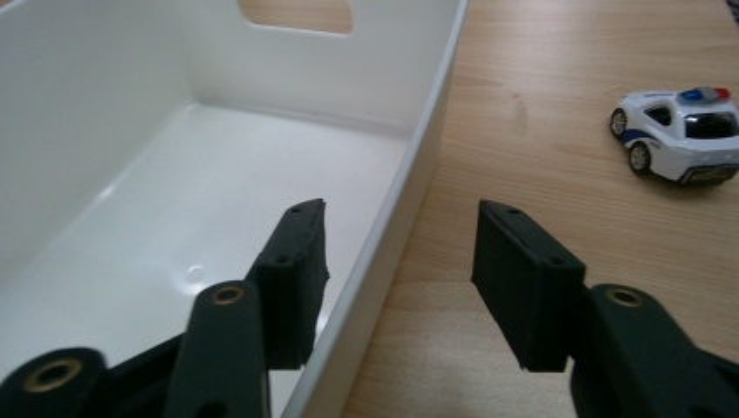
Operator: How far does the camera sit from pixel 201,239?
1. 90.8 centimeters
2. 54.6 centimeters
3. 19.7 centimeters
4. 32.8 centimeters
Robot: 3
Operator: How far does the camera sit from pixel 272,89?
1. 48.7 centimeters
2. 95.2 centimeters
3. 24.9 centimeters
Robot: 3
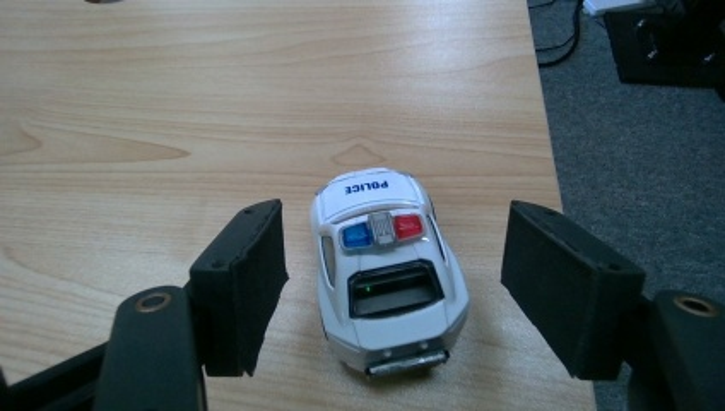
Operator: How far does the camera sit from pixel 110,244?
1. 6.4 centimeters
2. 30.0 centimeters
3. 13.9 centimeters
4. 64.7 centimeters
Robot: 3
Operator: How far does the camera sit from pixel 219,279?
1. 13.5 centimeters
2. 6.7 centimeters
3. 9.5 centimeters
Robot: 2
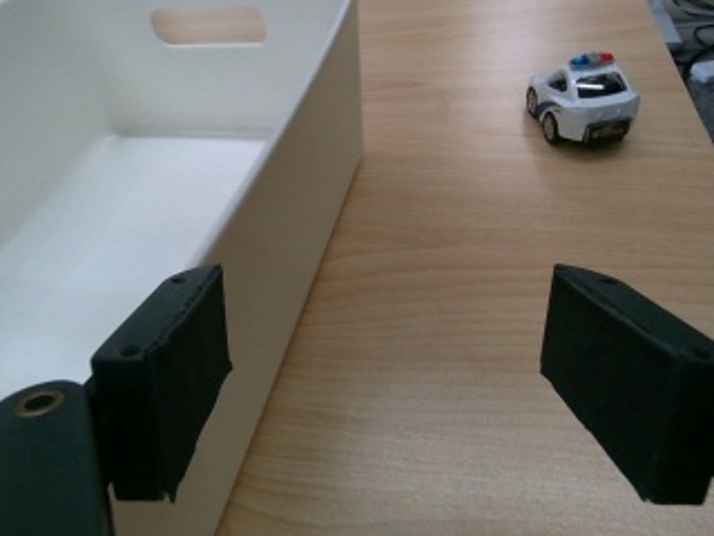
Operator: How far does the camera sit from pixel 442,195?
1. 24.9 centimeters
2. 12.7 centimeters
Robot: 1
Operator: How far does the camera sit from pixel 148,378?
1. 3.1 centimeters
2. 6.5 centimeters
3. 13.5 centimeters
4. 28.2 centimeters
Robot: 2
